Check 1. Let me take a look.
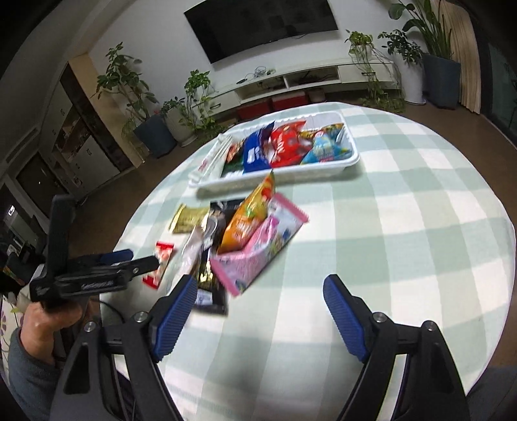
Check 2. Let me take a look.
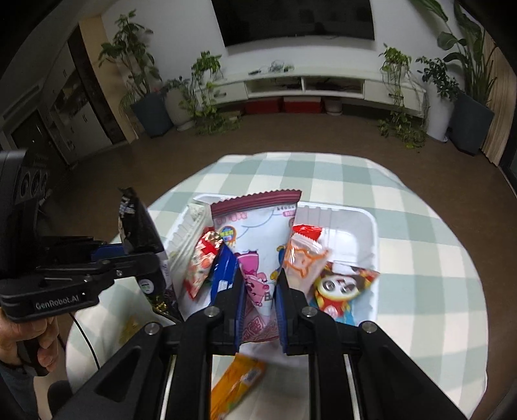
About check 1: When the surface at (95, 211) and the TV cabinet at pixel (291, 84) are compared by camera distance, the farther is the surface at (95, 211).
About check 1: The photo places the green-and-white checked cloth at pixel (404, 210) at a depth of 183 mm.
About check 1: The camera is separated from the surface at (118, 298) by 246 mm.
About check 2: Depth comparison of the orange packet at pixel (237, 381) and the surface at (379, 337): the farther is the orange packet at pixel (237, 381).
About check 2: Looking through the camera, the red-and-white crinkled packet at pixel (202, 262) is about 215 mm away.
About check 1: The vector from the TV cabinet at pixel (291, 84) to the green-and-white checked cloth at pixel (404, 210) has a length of 1902 mm.
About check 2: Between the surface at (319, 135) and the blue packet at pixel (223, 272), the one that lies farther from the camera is the surface at (319, 135).
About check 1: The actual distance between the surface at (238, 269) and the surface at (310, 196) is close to 132 mm.
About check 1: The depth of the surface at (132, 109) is 1859 mm.
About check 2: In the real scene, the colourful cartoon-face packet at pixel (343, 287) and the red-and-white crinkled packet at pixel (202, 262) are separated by 152 mm, point to point.
